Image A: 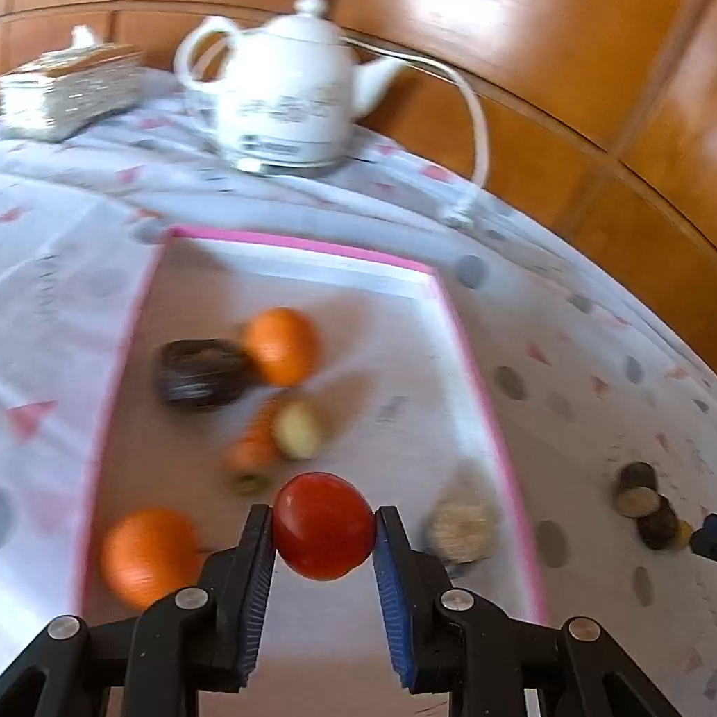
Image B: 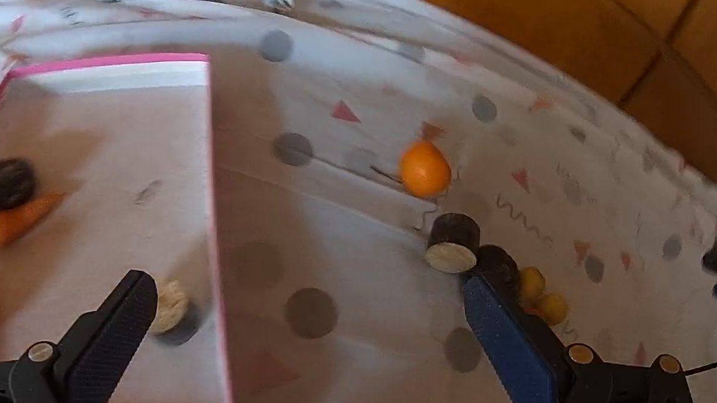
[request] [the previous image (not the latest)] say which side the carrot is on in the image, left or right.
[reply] left
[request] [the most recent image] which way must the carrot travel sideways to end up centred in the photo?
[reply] right
